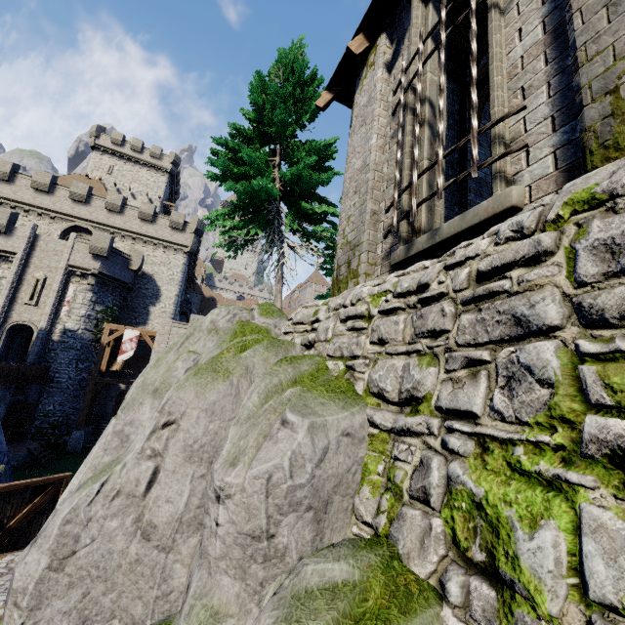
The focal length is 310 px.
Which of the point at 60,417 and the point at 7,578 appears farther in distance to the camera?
the point at 60,417

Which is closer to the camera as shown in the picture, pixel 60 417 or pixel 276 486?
pixel 276 486

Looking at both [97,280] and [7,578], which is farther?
[97,280]

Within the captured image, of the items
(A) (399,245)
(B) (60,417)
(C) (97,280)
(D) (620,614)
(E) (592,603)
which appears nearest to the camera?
(D) (620,614)

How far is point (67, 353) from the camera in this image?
25.4m

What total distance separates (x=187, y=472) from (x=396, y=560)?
7.12ft

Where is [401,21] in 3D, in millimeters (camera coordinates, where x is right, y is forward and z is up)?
(1671, 5844, 5433)

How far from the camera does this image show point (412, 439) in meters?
2.52

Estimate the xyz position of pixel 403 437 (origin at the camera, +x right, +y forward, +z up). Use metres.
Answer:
(0.78, 2.67, -1.06)

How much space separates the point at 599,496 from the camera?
135cm

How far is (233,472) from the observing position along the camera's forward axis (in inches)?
102

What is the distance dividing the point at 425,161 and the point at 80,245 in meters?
31.0

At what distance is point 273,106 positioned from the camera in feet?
35.9

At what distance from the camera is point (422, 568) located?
1.97 metres

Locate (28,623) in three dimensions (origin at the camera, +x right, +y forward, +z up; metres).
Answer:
(-2.36, 2.60, -2.59)

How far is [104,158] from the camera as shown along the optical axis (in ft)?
145

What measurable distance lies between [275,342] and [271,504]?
2537mm

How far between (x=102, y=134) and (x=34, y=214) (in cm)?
2181

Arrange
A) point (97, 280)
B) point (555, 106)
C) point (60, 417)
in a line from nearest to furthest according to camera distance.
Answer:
1. point (555, 106)
2. point (60, 417)
3. point (97, 280)

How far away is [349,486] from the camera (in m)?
2.82

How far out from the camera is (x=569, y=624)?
1.25 metres

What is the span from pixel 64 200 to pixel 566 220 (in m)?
39.6

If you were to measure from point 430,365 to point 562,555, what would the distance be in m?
1.41
